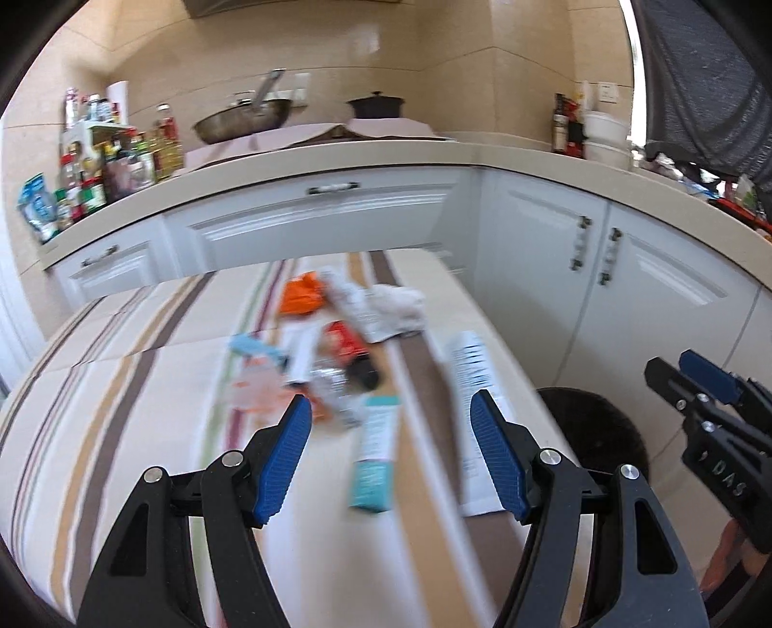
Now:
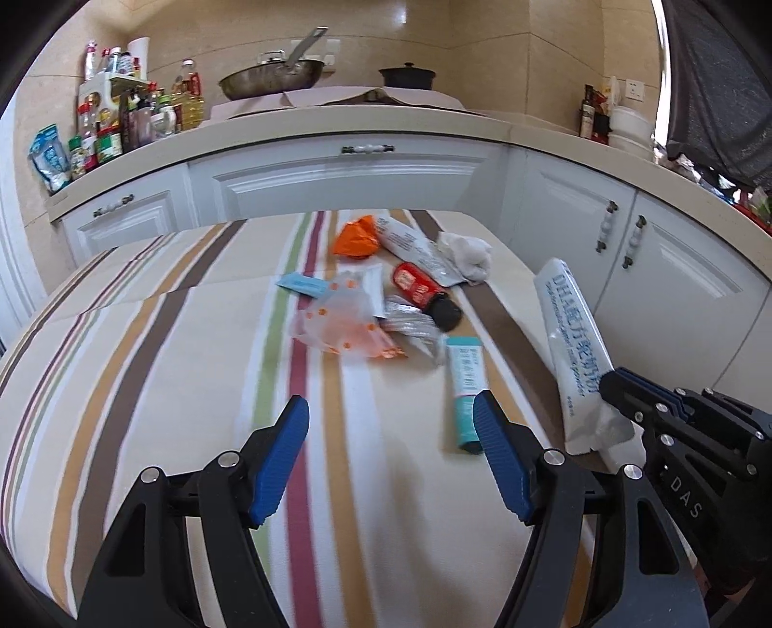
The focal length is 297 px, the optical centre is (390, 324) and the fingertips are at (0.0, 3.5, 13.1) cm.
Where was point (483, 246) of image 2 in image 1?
[411, 298]
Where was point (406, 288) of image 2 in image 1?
[333, 349]
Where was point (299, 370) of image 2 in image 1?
[235, 430]
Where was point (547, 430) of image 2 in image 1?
[446, 491]
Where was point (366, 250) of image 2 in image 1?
[308, 308]
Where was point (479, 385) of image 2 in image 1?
[384, 449]
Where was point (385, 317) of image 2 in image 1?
[306, 382]
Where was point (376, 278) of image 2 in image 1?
[308, 339]
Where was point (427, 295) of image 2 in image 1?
[351, 356]
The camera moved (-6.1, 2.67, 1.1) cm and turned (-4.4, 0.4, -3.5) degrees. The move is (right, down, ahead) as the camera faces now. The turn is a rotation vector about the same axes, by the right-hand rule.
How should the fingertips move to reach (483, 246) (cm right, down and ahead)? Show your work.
In image 1: (411, 298)
Lens distortion: small
Corrected for the turn = (411, 298) rotated by (4.4, -0.4, 3.5) degrees = (411, 276)
Parallax in x = 411 - 483 = -72 px
Pixels from centre = 411 - 390 = 21 px
Depth = (focal length · move right - pixels from centre · move ahead) / parallax = (297 · (-6.1) - 21 · 1.1) / (-72) = (-1811.7 - 23.1) / (-72) = -1834.8 / (-72) = 25.5 cm
Right of the camera ≈ 8.4 cm
Down from the camera ≈ -7.1 cm
From the fingertips = (right, down, depth) - fingertips = (8.4, -7.1, 25.5) - (0.0, 3.5, 13.1) = (8.4, -10.6, 12.4) cm
If I closed now, would that point be between the fingertips? no
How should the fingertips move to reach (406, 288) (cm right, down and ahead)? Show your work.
In image 1: (333, 349)
Lens distortion: small
Corrected for the turn = (333, 349) rotated by (4.4, -0.4, 3.5) degrees = (330, 323)
Parallax in x = 330 - 406 = -76 px
Pixels from centre = 330 - 390 = -60 px
Depth = (focal length · move right - pixels from centre · move ahead) / parallax = (297 · (-6.1) - (-60) · 1.1) / (-76) = (-1811.7 - (-66)) / (-76) = -1745.7 / (-76) = 23.0 cm
Right of the camera = (x - centre x) · depth / focal length = (406 - 390) · 23.0 / 297 = 1.2 cm
Down from the camera = (y - centre y) · depth / focal length = (288 - 324) · 23.0 / 297 = -2.8 cm
From the fingertips = (right, down, depth) - fingertips = (1.2, -2.8, 23.0) - (0.0, 3.5, 13.1) = (1.2, -6.3, 9.9) cm
If I closed now, would that point be between the fingertips? no
